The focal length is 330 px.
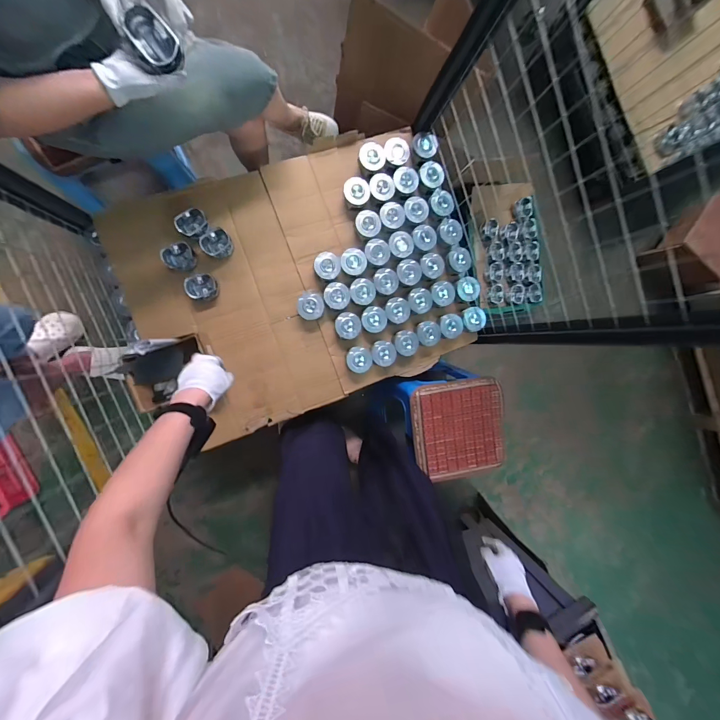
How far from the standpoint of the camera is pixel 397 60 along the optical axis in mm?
844

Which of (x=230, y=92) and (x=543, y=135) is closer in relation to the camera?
(x=543, y=135)

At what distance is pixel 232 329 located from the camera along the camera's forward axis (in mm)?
933

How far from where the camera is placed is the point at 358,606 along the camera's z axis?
28.9 centimetres

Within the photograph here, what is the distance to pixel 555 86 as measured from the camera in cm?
56.2

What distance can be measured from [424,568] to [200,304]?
819 mm

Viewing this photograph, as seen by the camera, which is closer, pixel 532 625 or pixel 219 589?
pixel 532 625

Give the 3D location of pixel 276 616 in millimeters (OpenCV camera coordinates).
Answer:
(-71, 217, 277)

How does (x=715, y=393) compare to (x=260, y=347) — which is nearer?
(x=260, y=347)

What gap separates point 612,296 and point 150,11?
86.7cm

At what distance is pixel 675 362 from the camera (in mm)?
1336

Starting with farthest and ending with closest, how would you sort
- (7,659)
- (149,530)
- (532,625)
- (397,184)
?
(397,184) > (532,625) > (149,530) > (7,659)

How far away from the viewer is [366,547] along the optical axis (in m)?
0.51

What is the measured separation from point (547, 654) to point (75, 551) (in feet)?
1.95

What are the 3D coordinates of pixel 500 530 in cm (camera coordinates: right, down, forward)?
(52.0, 62.9, 120.7)

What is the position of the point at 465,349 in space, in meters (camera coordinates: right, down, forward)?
(0.468, -0.045, 1.443)

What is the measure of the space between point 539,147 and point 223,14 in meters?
1.29

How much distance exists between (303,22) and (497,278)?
118.7 cm

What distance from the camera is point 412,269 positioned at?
95.3cm

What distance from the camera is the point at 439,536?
0.58 m

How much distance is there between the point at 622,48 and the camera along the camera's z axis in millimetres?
1004

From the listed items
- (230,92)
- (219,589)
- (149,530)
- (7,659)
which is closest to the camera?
(7,659)

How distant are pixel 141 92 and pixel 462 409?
3.161 feet
